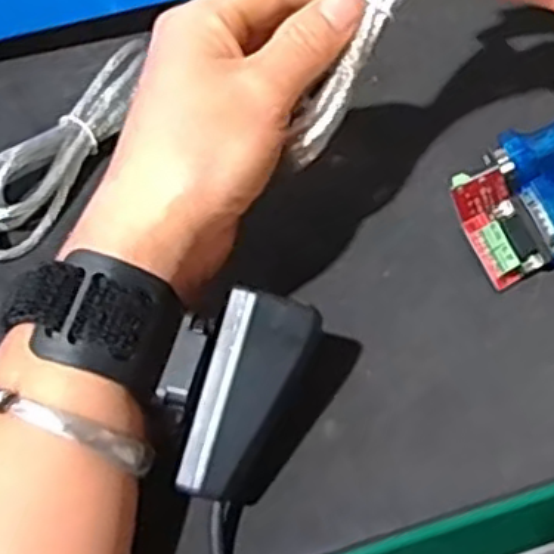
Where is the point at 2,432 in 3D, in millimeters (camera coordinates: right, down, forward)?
(-78, 45, 255)

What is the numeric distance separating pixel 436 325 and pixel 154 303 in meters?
0.125

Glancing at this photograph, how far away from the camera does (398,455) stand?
30.5 cm

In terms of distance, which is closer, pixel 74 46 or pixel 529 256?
pixel 529 256

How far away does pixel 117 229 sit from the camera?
0.269 m

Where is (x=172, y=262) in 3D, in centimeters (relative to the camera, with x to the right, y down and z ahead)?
(-3.3, -0.5, 27.8)

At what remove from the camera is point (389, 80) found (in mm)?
455

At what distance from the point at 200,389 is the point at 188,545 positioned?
2.19 inches

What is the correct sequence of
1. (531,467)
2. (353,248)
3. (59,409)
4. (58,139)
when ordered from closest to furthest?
(59,409), (531,467), (353,248), (58,139)

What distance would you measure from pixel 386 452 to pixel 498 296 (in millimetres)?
84

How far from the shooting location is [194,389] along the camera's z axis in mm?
277

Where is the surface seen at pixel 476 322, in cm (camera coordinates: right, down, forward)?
(8.0, 1.8, 33.7)

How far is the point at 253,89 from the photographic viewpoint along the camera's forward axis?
28.8cm

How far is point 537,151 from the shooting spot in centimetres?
35.2

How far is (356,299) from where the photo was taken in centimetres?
35.7

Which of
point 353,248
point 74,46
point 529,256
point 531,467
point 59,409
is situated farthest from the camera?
point 74,46

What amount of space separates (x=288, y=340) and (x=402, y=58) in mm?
243

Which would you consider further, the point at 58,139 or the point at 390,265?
the point at 58,139

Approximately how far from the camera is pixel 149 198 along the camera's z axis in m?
0.273

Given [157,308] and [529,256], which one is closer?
[157,308]

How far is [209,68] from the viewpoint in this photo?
290 millimetres

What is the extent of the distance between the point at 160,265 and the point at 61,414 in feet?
0.178

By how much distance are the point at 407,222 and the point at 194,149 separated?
0.137 metres
